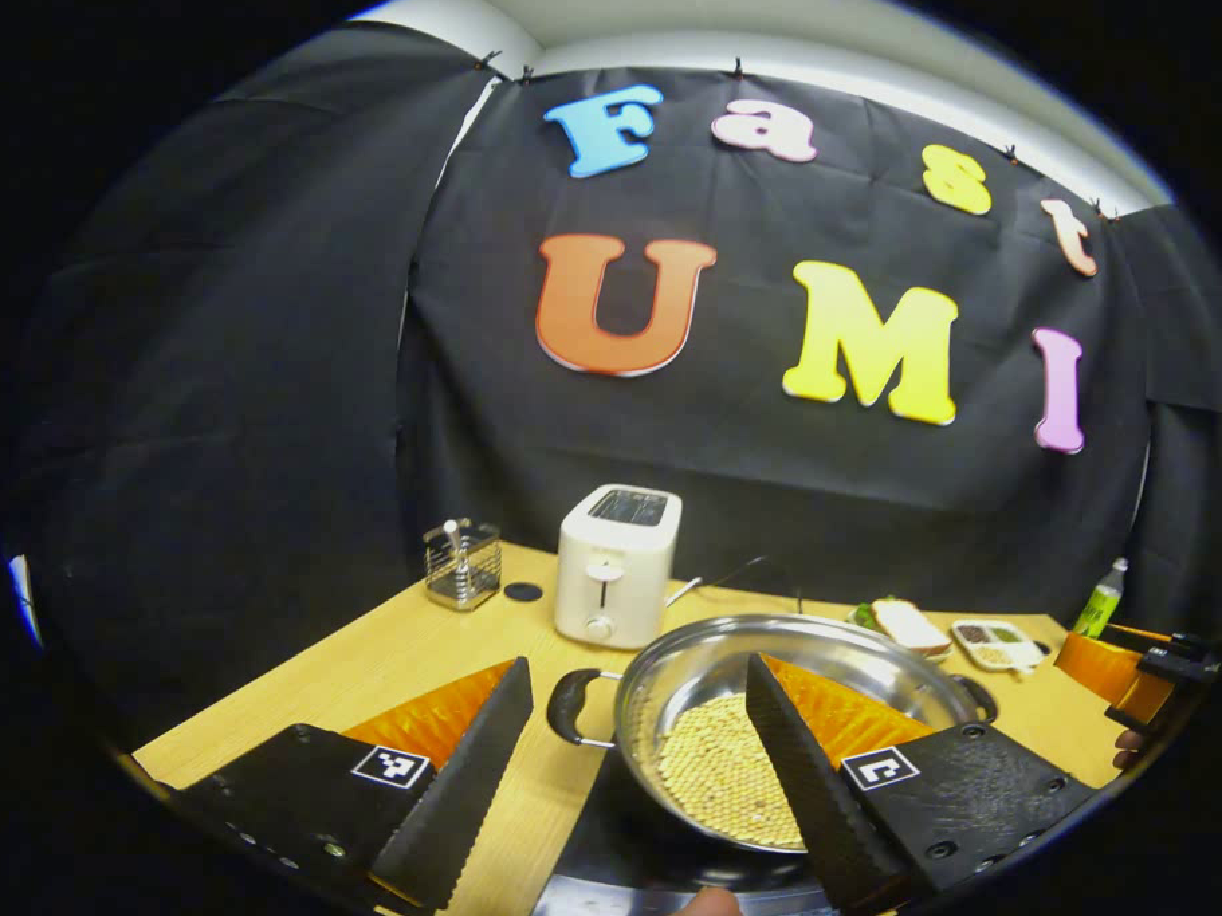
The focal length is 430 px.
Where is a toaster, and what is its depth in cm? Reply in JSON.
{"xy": [620, 534], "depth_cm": 44.2}
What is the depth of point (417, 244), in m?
0.644
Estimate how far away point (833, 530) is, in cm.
71.0
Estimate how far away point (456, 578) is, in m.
0.513
